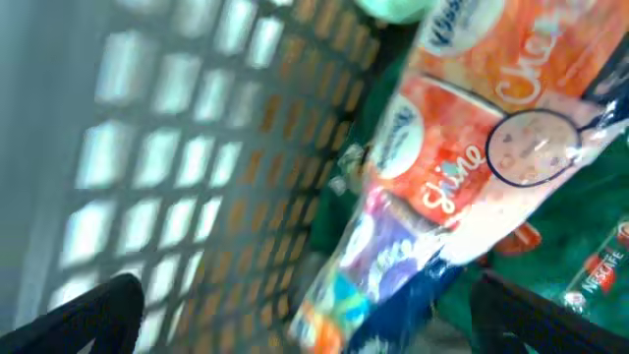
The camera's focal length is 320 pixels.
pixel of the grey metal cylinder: Not visible.
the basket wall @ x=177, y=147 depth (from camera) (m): 0.156
